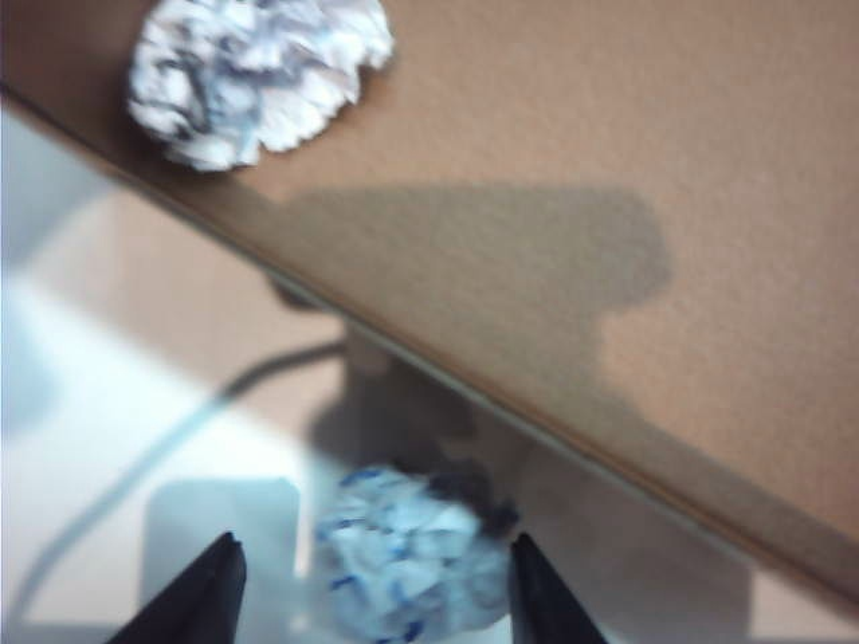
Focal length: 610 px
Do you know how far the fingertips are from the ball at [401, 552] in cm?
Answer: 0.7 cm
